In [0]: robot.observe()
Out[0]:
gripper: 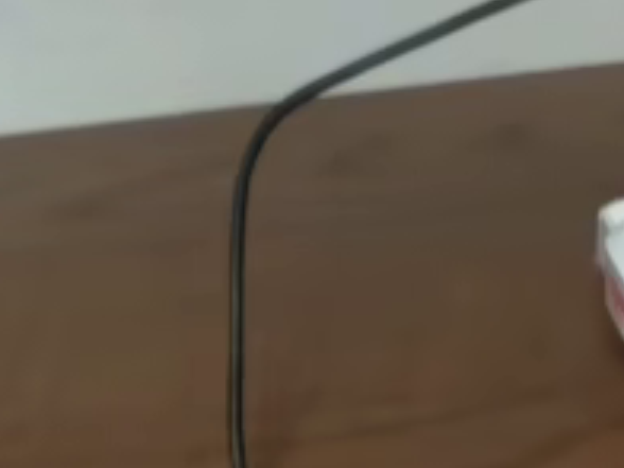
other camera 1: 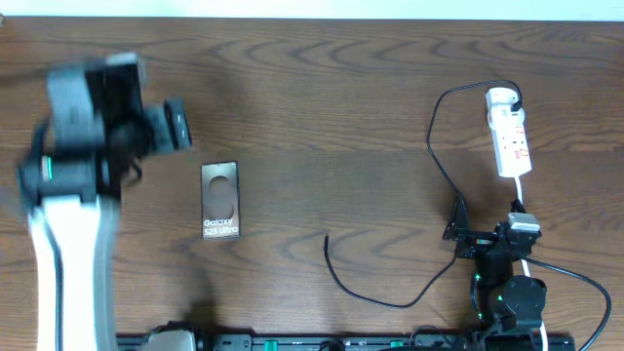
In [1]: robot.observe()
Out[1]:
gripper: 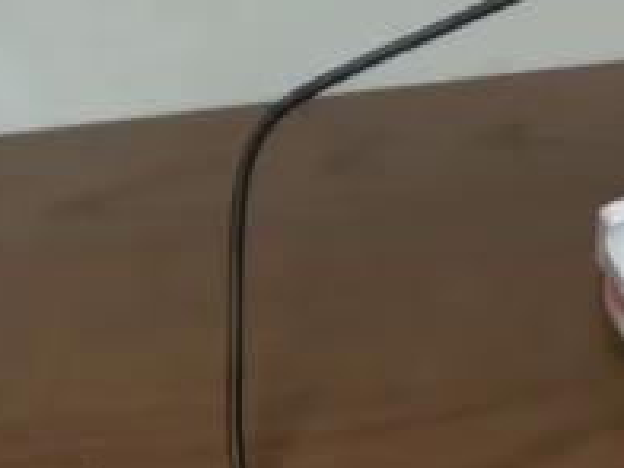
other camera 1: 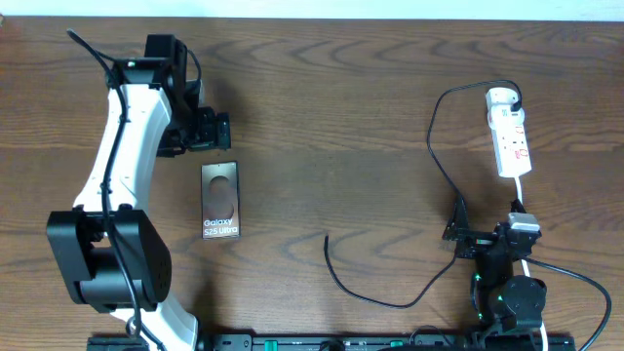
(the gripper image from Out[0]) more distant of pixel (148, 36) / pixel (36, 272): pixel (148, 36)
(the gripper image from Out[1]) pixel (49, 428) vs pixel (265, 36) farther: pixel (265, 36)
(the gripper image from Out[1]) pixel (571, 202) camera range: 474 mm
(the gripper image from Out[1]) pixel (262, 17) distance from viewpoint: 595 mm
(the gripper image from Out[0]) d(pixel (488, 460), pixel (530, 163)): 213 mm
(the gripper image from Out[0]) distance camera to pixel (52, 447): 379 mm
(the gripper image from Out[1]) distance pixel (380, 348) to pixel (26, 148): 301 mm
